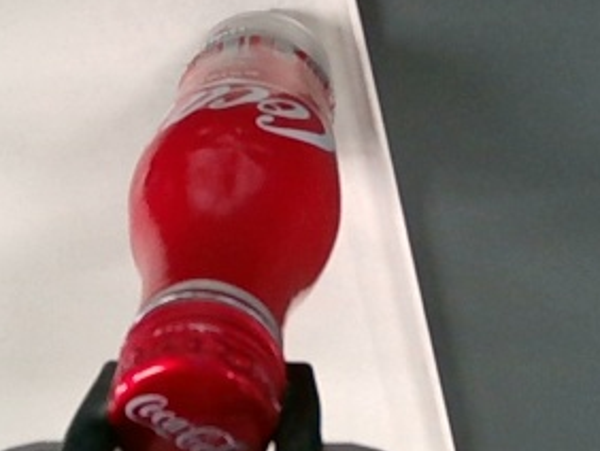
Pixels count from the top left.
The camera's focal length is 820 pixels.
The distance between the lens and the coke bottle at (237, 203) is 15.6cm.
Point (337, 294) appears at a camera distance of 32.3cm.
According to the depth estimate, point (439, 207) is 30.9cm from the camera.
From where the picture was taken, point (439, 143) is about 30.1cm away.
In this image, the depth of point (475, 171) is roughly 30.3cm.
